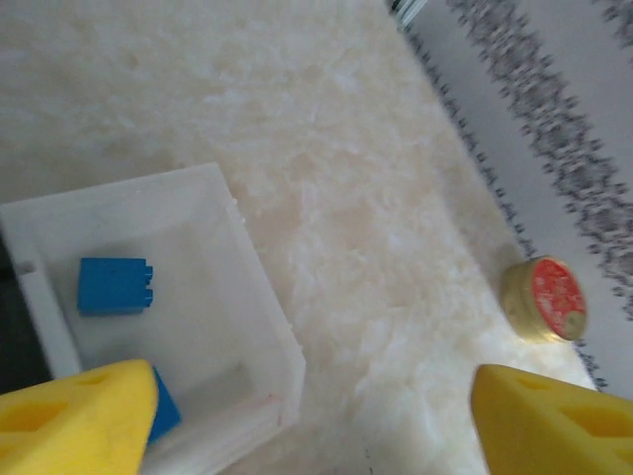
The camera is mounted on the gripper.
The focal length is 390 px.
Input: Would swinging the camera right bring the white bin located at 214,332 closer to the middle of the image?
Output: No.
Input: If the gripper was sweeping leftward in the camera view to line up with the blue lego located at 113,284 and stopped now, which describes its error, overshot or stopped short?
Output: Stopped short.
